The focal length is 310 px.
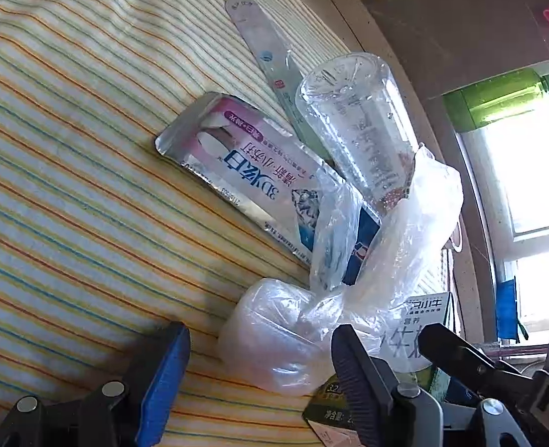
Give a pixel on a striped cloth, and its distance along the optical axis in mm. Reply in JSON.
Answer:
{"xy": [8, 161], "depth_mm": 81}

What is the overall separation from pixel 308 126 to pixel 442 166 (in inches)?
3.97

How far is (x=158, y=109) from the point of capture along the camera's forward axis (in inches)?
5.30

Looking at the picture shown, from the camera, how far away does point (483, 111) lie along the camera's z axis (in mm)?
450

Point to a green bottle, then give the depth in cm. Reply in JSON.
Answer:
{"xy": [501, 96], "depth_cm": 41.6}

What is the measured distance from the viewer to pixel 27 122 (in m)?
0.088

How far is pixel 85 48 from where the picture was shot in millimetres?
109

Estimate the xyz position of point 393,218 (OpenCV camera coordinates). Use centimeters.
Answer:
(6.0, -0.4, 14.7)

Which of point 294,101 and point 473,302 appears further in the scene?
point 473,302

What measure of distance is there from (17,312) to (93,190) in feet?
0.180

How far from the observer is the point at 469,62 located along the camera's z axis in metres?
0.384

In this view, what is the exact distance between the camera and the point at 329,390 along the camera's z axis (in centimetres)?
14.9

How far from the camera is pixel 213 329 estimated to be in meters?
0.129

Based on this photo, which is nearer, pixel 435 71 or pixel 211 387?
pixel 211 387

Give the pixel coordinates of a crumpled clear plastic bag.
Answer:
(307, 326)

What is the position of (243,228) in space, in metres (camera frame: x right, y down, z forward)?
(-0.016, 0.002, 0.155)

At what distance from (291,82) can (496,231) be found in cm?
62.8

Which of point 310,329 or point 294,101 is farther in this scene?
point 294,101

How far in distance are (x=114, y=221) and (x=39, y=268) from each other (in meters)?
0.035

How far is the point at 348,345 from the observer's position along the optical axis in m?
0.094

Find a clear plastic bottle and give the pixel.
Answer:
[357,126]

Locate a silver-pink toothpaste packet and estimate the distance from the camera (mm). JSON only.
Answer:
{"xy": [248, 170], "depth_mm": 150}
